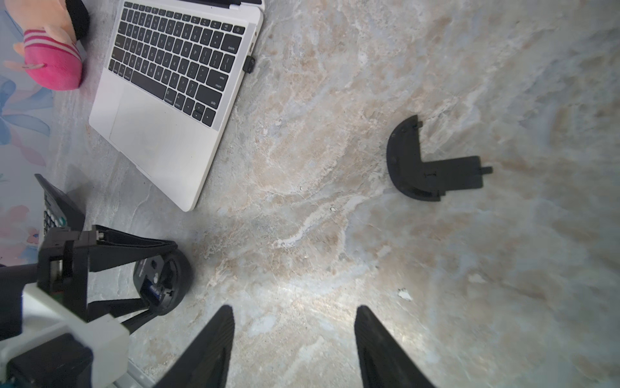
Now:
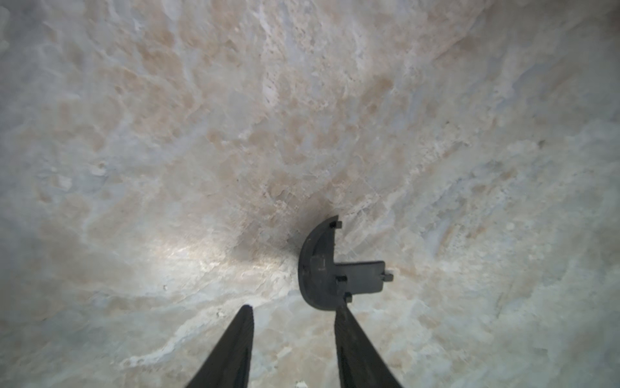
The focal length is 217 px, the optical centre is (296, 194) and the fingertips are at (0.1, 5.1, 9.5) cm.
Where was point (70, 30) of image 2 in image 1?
[277, 66]
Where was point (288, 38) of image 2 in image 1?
[372, 26]
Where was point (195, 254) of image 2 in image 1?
[319, 163]
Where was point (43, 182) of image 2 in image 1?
[257, 133]
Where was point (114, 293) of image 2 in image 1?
[275, 192]
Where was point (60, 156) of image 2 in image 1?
[265, 119]
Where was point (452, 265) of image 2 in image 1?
[586, 153]
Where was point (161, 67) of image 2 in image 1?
[309, 66]
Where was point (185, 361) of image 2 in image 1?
[308, 249]
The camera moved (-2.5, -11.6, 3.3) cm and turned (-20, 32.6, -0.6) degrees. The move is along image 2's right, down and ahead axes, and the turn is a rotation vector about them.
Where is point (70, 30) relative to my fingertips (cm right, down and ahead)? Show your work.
Match in image 1: (277, 66)
Lens distortion: small, but non-square pixels can throw off triangulation
Depth by eye ≈ 8.6 cm
Right of the camera ≈ -9.0 cm
Down from the camera ≈ -6.1 cm
Offset = (right, down, depth) - fingertips = (-9.0, -6.1, 8.6) - (0.1, 5.1, 9.5) = (-9.1, -11.2, -0.9) cm
Would closing now pinch that exact spot? no
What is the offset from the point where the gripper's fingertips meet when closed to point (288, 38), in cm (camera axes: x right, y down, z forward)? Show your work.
Match in image 1: (372, 26)
Lens distortion: small, but non-square pixels can throw off triangulation
Depth by eye ≈ 9.7 cm
Right of the camera ≈ -0.3 cm
Down from the camera ≈ -6.5 cm
Offset = (right, down, depth) - fingertips = (-0.3, -6.5, 9.7) - (0.1, 5.1, 9.5) = (-0.4, -11.6, 0.2) cm
Would closing now pinch that exact spot? no
